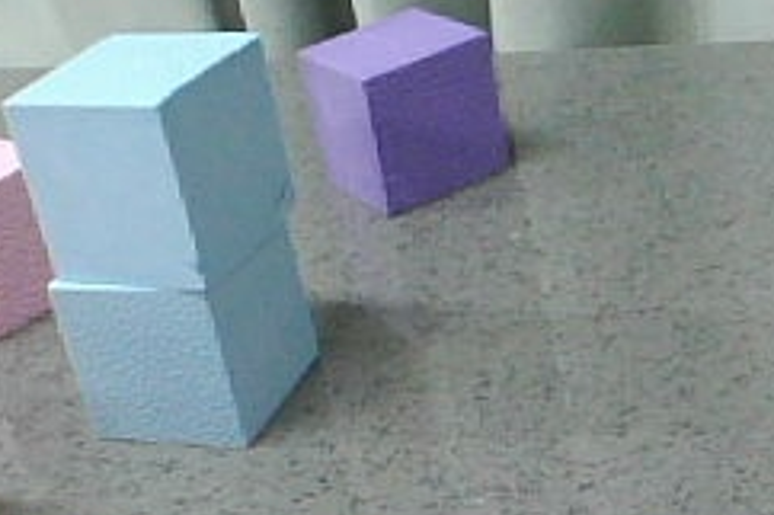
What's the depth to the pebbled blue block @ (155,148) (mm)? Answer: 460 mm
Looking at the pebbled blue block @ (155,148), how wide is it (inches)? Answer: 3.2 in
